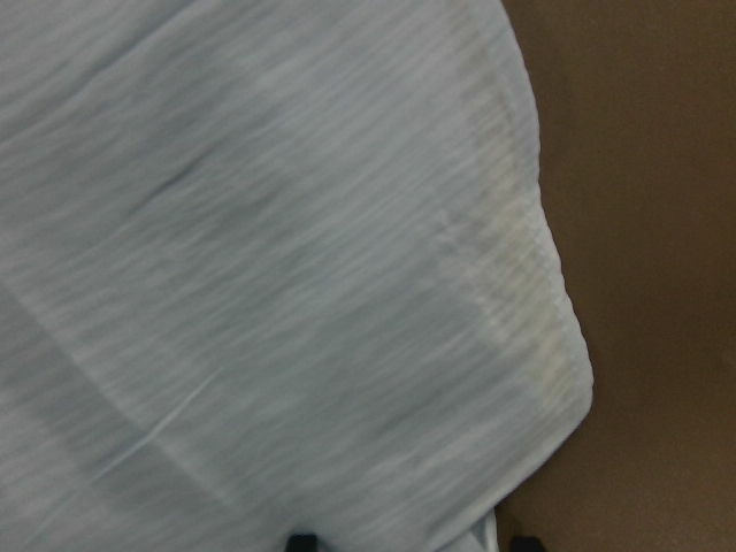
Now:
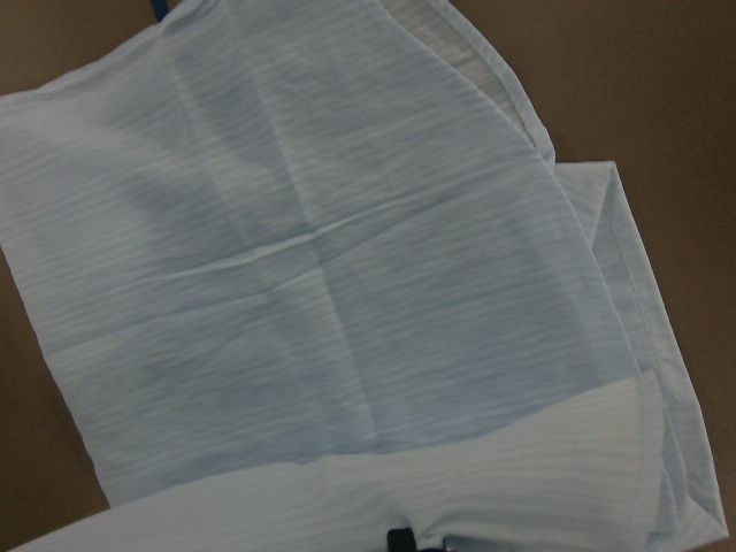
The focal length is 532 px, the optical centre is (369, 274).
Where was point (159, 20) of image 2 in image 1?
out of view
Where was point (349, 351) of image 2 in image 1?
out of view
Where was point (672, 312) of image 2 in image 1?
[544, 97]
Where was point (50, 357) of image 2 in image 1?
out of view
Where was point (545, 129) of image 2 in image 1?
out of view
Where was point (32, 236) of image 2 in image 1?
out of view
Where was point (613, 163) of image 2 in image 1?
out of view
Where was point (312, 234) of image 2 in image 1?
out of view
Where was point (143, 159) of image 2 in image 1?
out of view
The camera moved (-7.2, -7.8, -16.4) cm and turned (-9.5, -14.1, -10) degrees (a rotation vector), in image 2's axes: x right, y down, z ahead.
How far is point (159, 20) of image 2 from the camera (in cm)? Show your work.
Match in image 1: out of view, so can't triangulate
Depth by eye ≈ 31.3 cm
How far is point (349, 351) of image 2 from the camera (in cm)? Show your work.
Match in image 1: out of view, so can't triangulate
Depth by eye ≈ 31.4 cm
